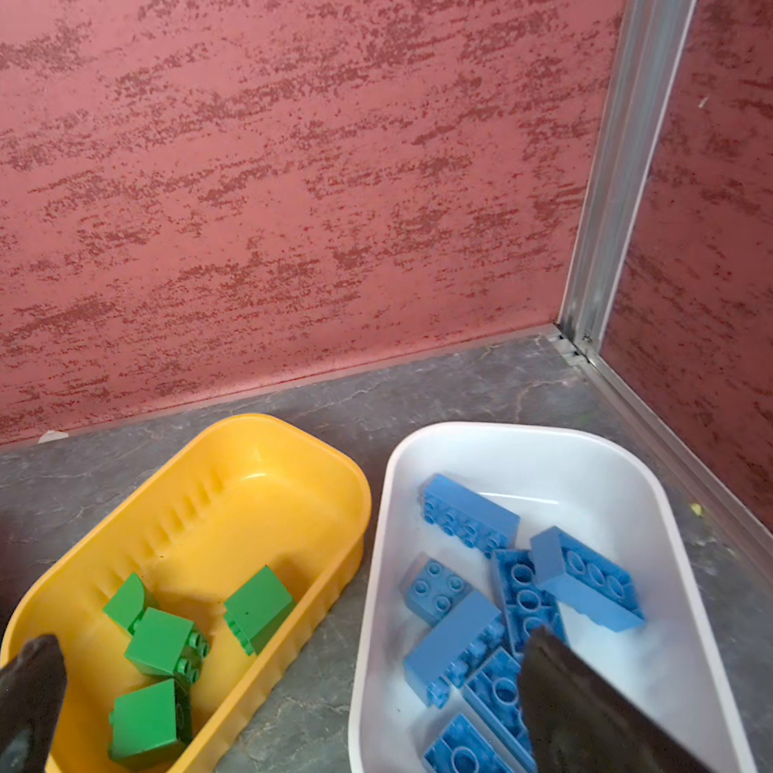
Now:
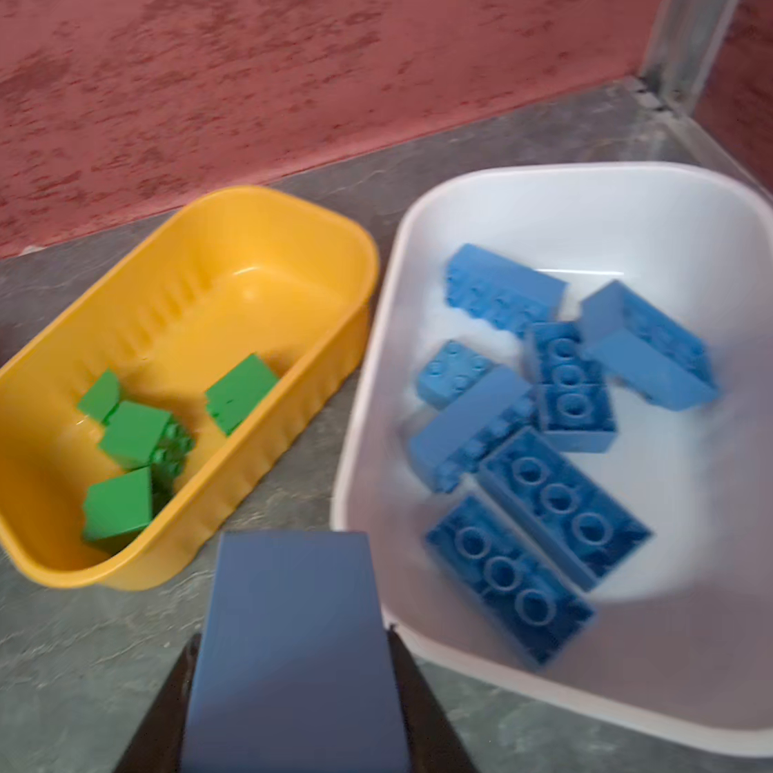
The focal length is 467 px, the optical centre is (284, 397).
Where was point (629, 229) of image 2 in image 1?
[561, 472]
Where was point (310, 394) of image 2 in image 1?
[318, 608]
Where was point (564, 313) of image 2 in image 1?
[520, 543]
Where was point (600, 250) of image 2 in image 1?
[540, 485]
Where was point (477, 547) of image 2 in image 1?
[469, 767]
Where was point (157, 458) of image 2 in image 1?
[180, 668]
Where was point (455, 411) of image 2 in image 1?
[441, 631]
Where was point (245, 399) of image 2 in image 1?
[260, 612]
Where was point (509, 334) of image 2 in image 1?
[477, 552]
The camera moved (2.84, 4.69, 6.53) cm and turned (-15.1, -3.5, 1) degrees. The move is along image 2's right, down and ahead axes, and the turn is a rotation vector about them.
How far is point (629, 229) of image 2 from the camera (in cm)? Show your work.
Same point in image 1: (561, 472)
Lens distortion: small, but non-square pixels can throw off triangulation
Depth ≈ 26.0 cm
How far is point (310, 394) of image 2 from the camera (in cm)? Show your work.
Same point in image 1: (318, 608)
Lens distortion: small, but non-square pixels can throw off triangulation
Depth ≈ 25.8 cm
